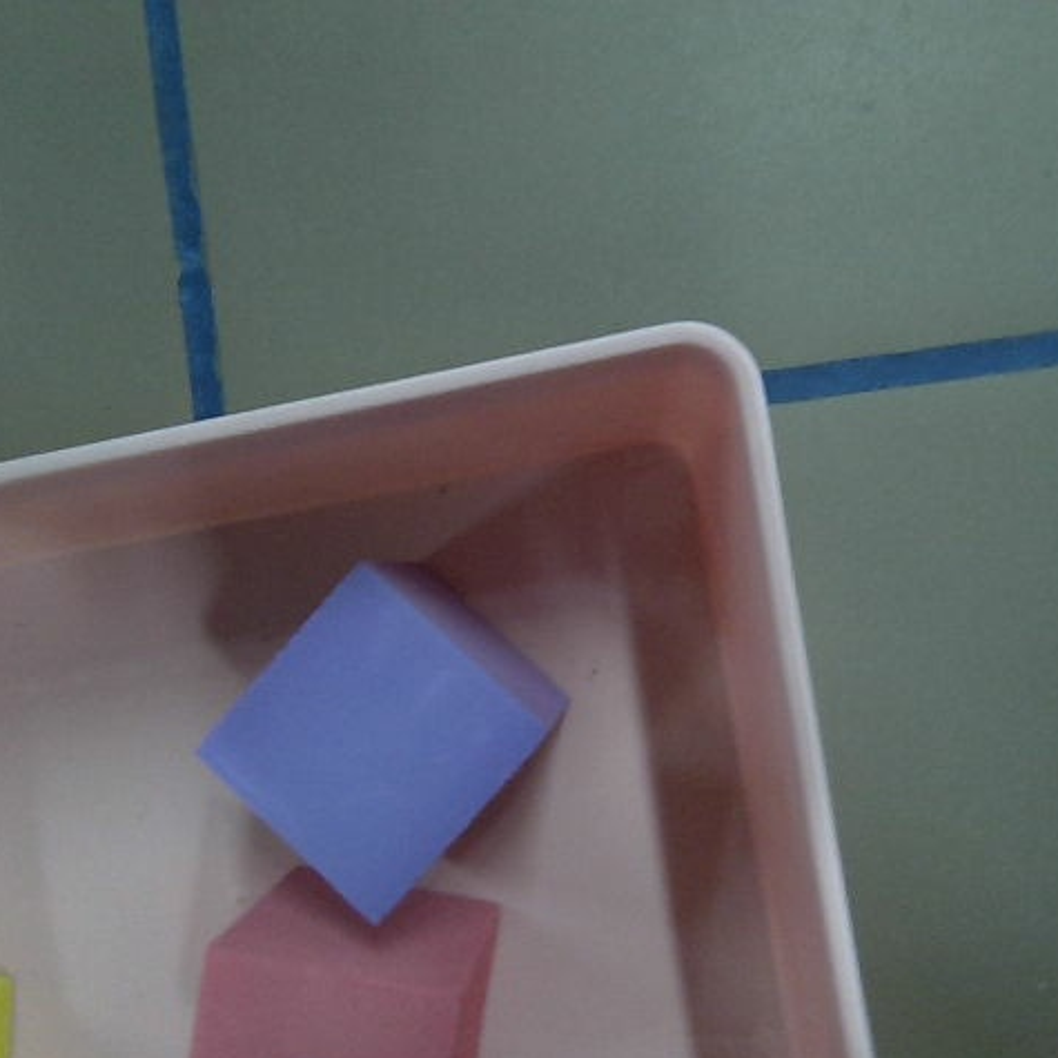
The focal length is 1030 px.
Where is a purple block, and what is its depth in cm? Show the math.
Pixel: (395, 711)
Edges: (287, 645), (474, 813)
Size in pixels = √((474 - 287)² + (813 - 645)²) = 251 px
Actual size ≈ 6.0 cm
Distance from the camera = focal length × actual size / size in pixels = 1030 × 6.0 / 251 = 24.6 cm
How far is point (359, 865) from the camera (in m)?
0.24
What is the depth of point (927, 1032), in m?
0.29
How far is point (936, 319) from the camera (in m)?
0.29
